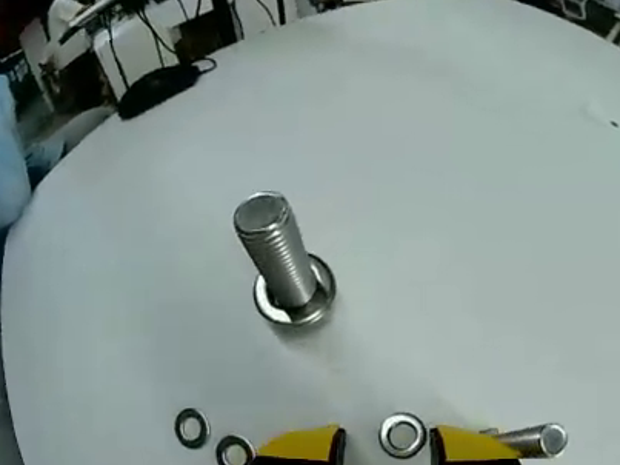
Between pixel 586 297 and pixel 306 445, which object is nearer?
pixel 306 445

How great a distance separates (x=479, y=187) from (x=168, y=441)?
8.80 inches

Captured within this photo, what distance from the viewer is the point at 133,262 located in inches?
7.69

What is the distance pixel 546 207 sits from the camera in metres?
0.16

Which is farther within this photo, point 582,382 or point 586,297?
point 586,297

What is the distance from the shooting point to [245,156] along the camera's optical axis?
23.5cm

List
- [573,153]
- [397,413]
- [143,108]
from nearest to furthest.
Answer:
[397,413]
[573,153]
[143,108]

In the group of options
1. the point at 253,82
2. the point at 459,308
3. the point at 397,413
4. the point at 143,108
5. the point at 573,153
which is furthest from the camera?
the point at 143,108

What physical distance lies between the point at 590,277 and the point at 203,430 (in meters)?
0.21

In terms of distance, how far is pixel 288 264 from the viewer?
0.11 meters

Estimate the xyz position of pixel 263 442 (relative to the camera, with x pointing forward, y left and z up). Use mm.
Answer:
(116, 24, -86)

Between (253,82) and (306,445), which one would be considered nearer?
(306,445)

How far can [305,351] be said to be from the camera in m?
0.14

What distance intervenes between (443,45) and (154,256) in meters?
0.39

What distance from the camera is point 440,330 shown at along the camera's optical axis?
5.15 inches

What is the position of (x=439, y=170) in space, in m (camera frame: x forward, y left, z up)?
(0.192, -0.080, 0.042)

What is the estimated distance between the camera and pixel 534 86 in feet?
0.85

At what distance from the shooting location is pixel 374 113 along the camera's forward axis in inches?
9.55

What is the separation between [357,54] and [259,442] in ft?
1.21

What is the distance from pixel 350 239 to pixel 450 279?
2.20 inches

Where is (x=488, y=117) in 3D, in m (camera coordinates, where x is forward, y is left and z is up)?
(0.224, -0.138, 0.100)

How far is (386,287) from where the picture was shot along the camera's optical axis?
0.15 metres

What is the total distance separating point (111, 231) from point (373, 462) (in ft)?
0.77
